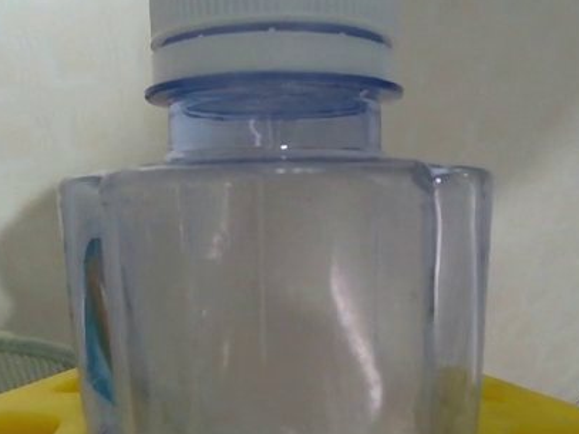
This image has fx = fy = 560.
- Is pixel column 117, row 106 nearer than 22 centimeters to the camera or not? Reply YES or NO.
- NO
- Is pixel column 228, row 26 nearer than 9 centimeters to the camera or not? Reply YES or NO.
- YES
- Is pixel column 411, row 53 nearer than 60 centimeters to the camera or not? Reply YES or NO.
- YES
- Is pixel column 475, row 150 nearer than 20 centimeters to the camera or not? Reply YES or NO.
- NO
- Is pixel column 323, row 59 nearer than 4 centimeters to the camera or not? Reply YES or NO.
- NO
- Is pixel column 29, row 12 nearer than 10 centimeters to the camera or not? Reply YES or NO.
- NO
